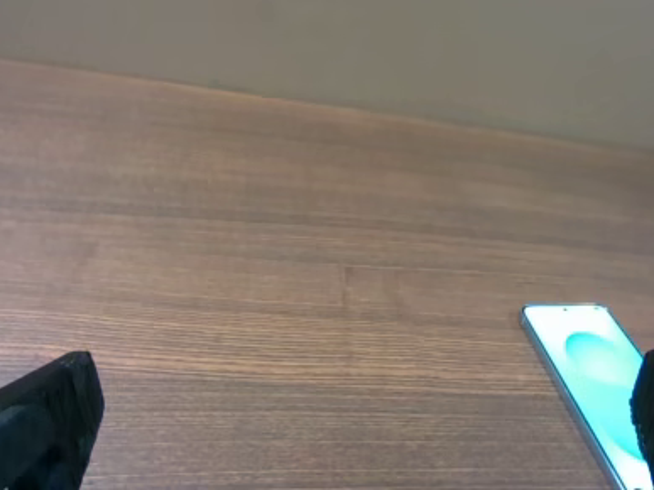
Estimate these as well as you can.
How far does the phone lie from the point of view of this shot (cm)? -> 35.7
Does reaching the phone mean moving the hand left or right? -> right
